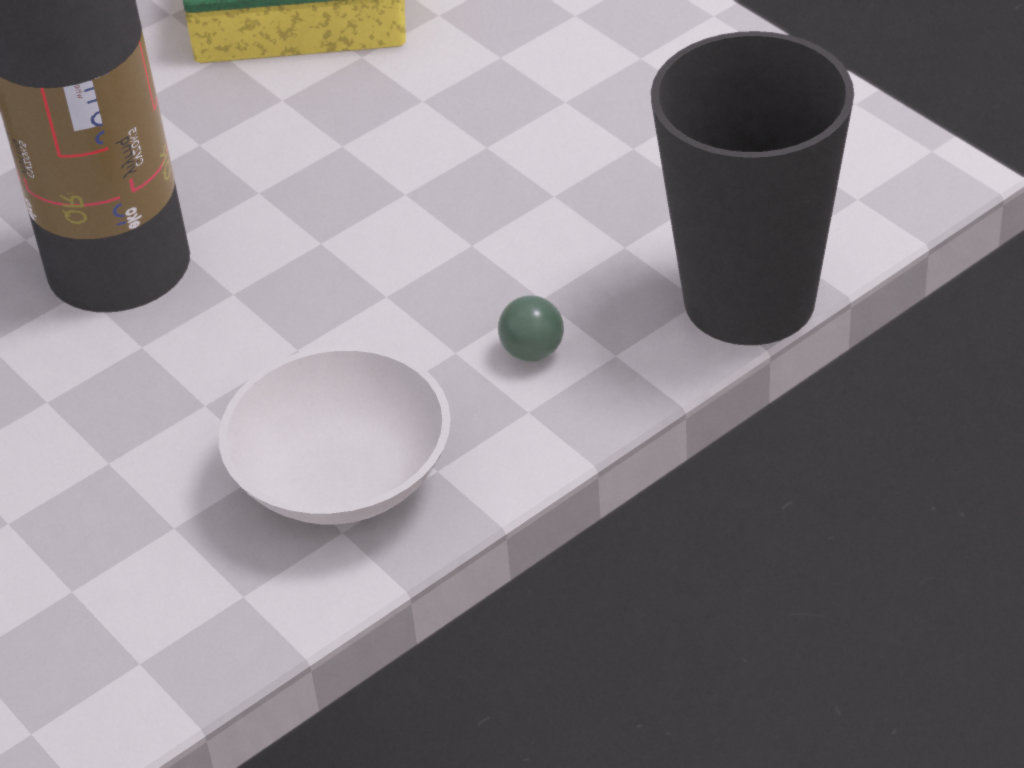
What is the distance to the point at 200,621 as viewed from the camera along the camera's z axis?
2.733 ft

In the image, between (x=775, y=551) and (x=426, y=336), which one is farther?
(x=775, y=551)

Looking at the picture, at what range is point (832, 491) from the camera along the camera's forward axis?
182.8cm

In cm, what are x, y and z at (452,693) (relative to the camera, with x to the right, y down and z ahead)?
(-4.4, 22.7, 171.3)

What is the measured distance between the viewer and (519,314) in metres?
0.899

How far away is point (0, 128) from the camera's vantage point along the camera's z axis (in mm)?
1041

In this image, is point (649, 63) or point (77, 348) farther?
point (649, 63)

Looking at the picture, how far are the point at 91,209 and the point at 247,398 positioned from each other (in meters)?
0.104

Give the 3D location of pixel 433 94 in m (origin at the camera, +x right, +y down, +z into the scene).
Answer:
(-0.035, -0.128, 1.038)

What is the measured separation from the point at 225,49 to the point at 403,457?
27.0cm

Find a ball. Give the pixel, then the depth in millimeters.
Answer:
(530, 328), 897 millimeters

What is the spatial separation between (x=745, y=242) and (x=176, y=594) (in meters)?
0.245

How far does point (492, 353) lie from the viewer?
0.920 meters

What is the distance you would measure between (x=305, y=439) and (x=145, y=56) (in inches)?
6.26

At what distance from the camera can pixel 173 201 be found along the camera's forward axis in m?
0.942

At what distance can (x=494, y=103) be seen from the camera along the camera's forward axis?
40.58 inches

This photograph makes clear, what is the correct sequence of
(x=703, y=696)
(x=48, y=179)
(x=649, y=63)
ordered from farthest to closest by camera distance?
(x=703, y=696) → (x=649, y=63) → (x=48, y=179)

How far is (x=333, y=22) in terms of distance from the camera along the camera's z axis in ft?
3.446

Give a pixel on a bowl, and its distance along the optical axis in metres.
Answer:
(335,433), 0.889 metres
